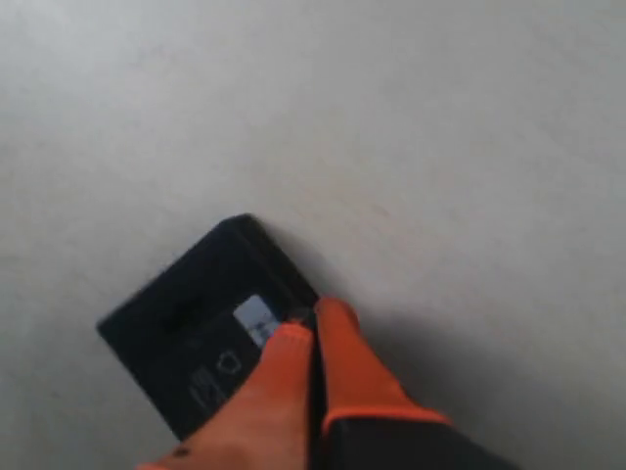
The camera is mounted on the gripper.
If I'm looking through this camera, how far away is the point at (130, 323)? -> 5.2 inches
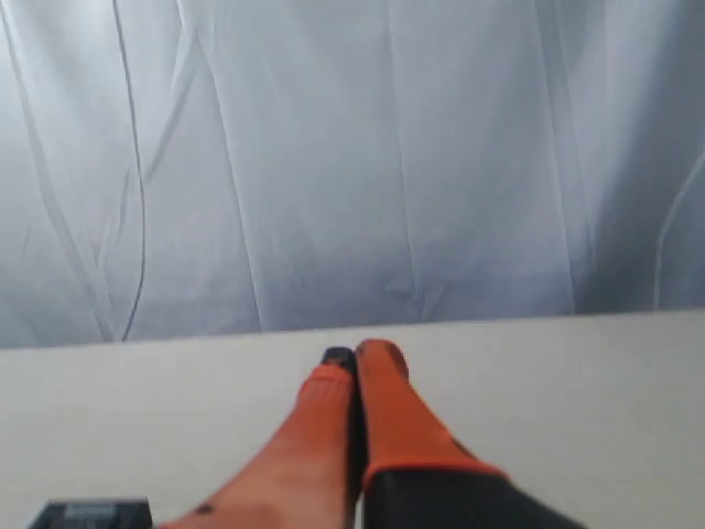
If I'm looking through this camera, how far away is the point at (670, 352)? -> 21.0 inches
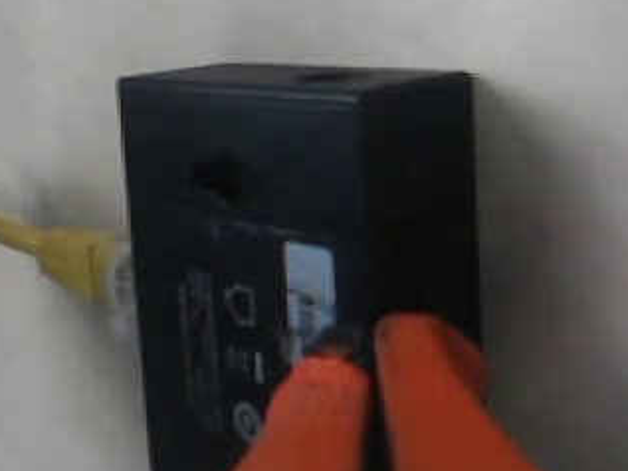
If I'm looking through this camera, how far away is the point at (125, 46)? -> 7.2 inches
